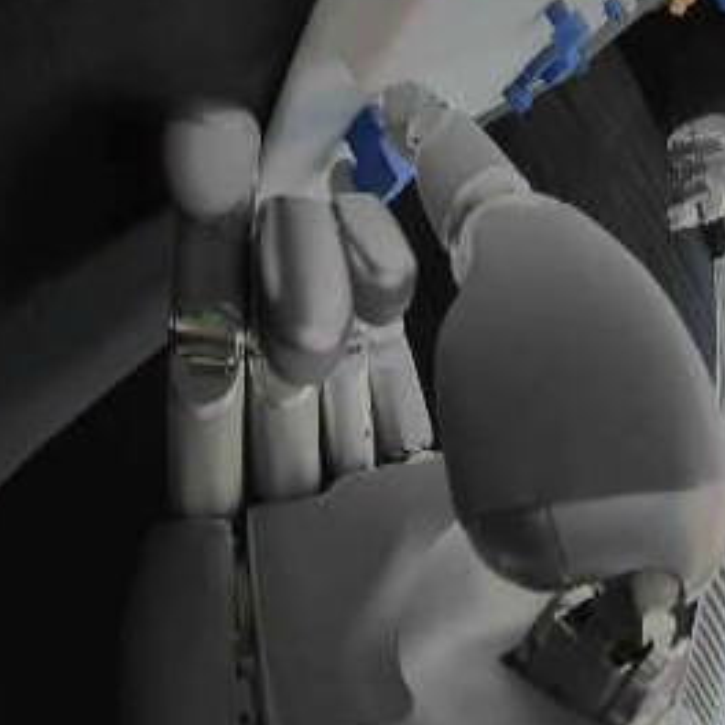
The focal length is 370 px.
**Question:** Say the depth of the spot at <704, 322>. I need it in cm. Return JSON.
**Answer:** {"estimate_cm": 150.1}

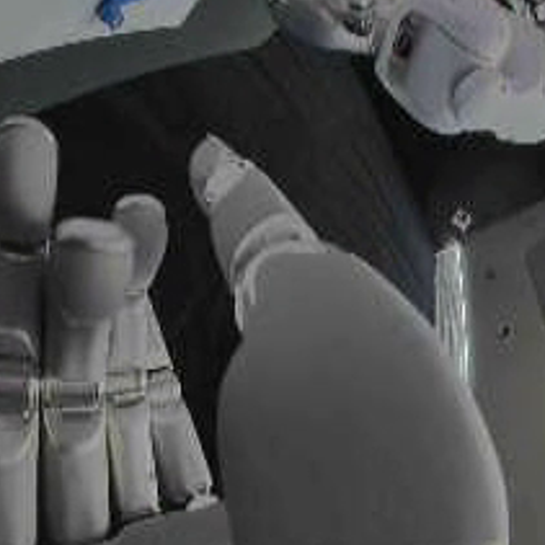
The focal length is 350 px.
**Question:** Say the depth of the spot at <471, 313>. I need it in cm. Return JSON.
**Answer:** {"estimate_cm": 202.4}

